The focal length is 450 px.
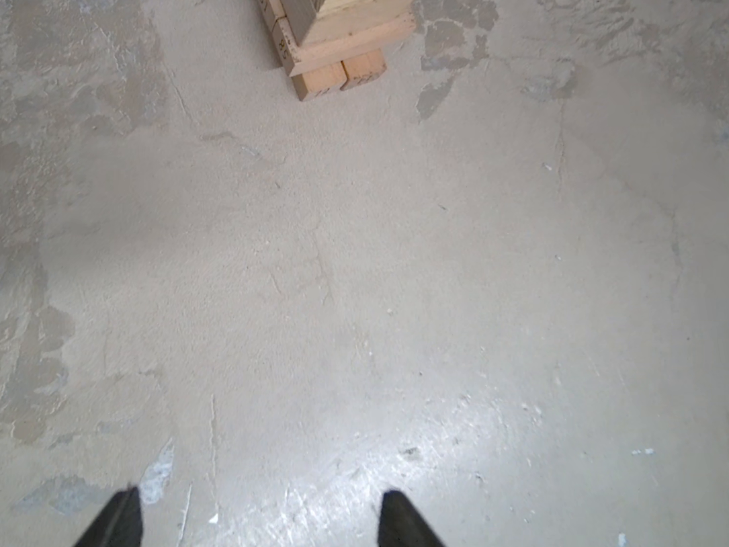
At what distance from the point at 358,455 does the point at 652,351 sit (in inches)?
7.90

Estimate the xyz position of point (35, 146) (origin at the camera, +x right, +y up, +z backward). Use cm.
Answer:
(-16.3, 5.8, -19.0)

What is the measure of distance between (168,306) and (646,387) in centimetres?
29.2

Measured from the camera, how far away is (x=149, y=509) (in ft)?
0.696

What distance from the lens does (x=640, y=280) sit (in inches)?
13.24

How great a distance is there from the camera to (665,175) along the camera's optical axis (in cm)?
35.0

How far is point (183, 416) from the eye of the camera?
0.219 metres

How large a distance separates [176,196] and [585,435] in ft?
0.883

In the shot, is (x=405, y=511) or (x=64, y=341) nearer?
(x=405, y=511)

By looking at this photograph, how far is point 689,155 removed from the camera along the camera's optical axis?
1.178ft

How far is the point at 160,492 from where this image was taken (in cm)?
21.4

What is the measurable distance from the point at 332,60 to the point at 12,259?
0.615ft

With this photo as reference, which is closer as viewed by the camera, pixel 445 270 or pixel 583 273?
pixel 445 270

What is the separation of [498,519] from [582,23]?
0.295 meters

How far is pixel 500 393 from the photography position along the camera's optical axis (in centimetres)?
29.2

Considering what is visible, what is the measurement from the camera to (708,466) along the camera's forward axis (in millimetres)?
348

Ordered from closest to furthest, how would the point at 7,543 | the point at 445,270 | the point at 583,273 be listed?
1. the point at 7,543
2. the point at 445,270
3. the point at 583,273

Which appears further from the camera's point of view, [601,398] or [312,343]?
[601,398]

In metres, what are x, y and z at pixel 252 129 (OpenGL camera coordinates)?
(-0.062, 0.074, -0.235)

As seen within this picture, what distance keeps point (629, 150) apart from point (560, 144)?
0.175 feet

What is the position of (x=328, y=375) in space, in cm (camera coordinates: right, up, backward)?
(-2.2, -4.9, -25.0)

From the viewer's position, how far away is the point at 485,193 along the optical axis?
0.293m

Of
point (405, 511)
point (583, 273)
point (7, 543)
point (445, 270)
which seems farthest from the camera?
point (583, 273)
